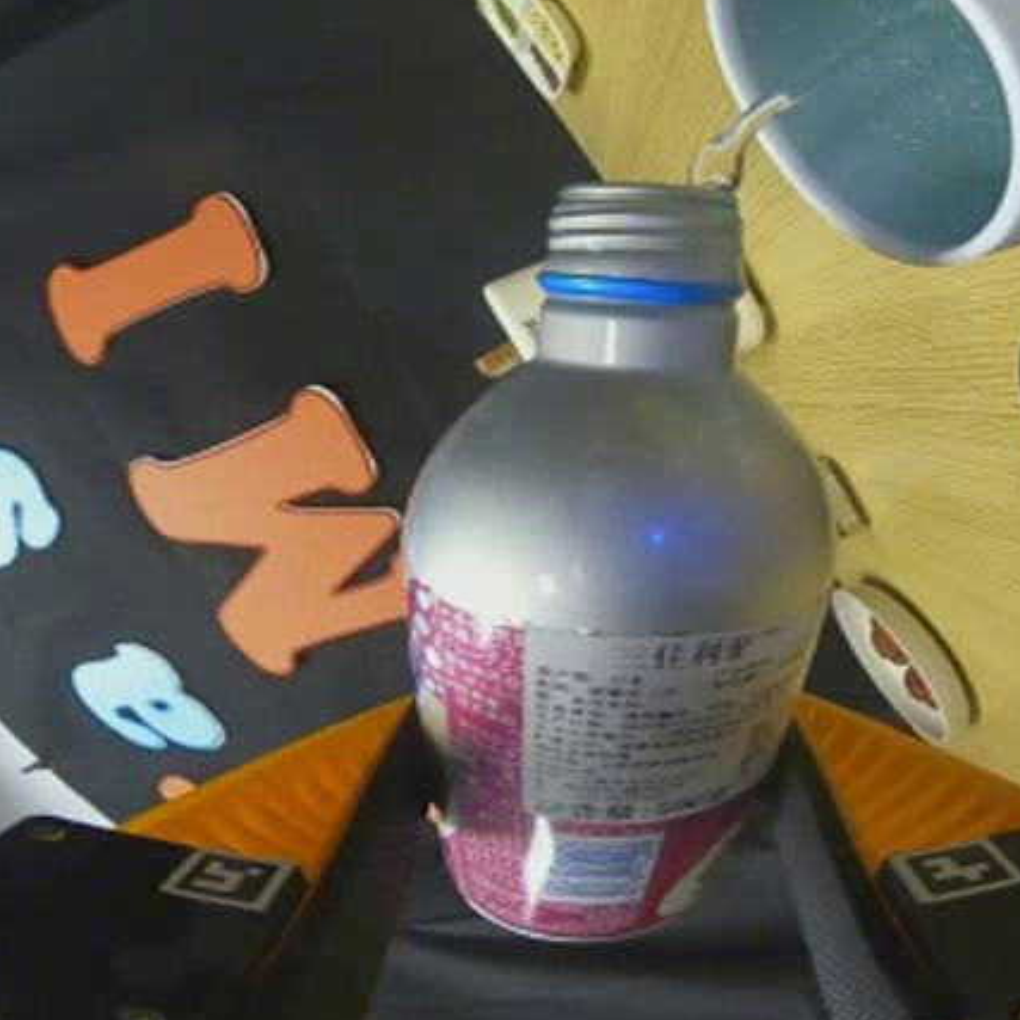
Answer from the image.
Relative to the camera, the silver metal bottle sits at a depth of 9.6 cm.
To grasp the silver metal bottle, the gripper must open about 6.0 cm.
